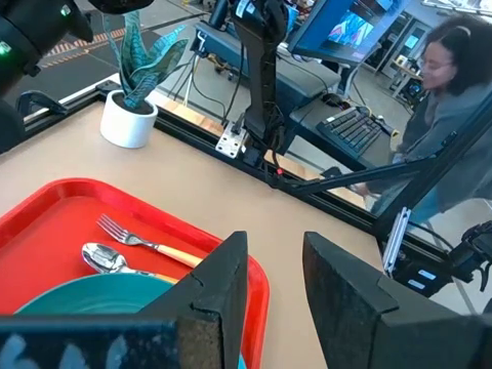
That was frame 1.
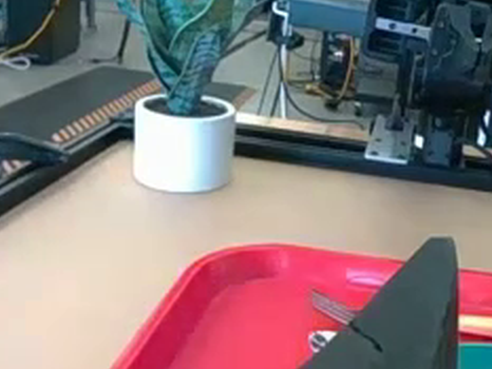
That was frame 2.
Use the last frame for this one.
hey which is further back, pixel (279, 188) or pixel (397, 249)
pixel (279, 188)
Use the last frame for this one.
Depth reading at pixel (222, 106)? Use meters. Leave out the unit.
0.82
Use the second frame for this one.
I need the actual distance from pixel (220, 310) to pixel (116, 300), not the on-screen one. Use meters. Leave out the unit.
0.08
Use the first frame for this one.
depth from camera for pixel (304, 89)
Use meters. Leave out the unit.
1.26
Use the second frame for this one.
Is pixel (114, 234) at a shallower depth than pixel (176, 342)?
no
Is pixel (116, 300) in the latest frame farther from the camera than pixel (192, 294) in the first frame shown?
yes
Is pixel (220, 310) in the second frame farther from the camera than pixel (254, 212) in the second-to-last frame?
no
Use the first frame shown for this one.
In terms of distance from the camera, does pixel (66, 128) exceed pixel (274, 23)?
yes
